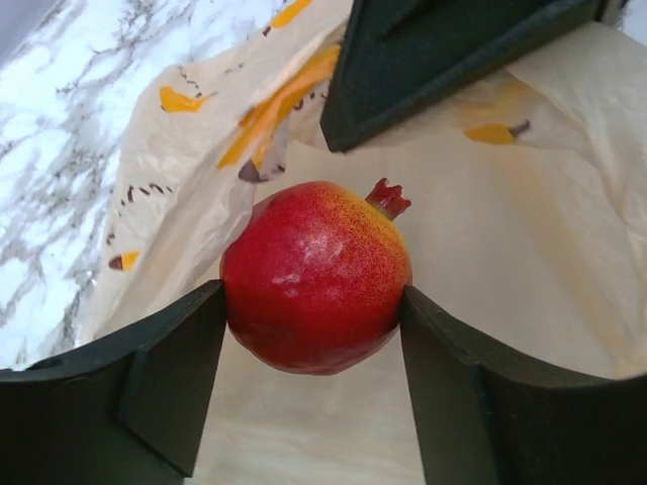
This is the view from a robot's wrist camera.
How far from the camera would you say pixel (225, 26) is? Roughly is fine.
about 37 cm
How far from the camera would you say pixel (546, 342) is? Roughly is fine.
about 25 cm
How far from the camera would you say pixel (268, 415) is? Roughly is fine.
about 26 cm
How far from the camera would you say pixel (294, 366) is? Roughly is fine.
about 14 cm
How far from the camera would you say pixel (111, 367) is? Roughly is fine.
about 7 cm
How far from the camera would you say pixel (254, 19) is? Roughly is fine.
about 37 cm
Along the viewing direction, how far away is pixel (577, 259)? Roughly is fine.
about 26 cm
